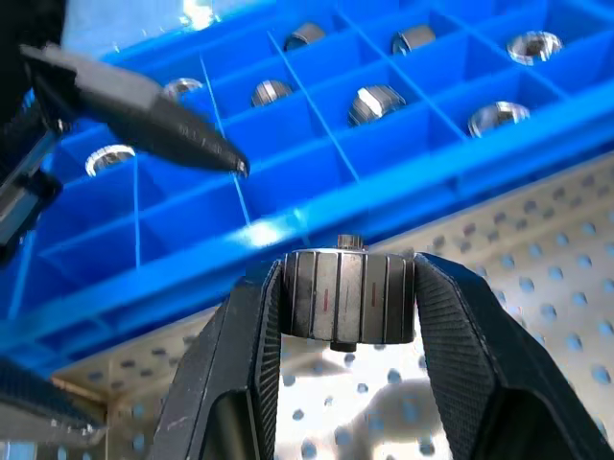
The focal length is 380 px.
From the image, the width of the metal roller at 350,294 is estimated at 0.033m.
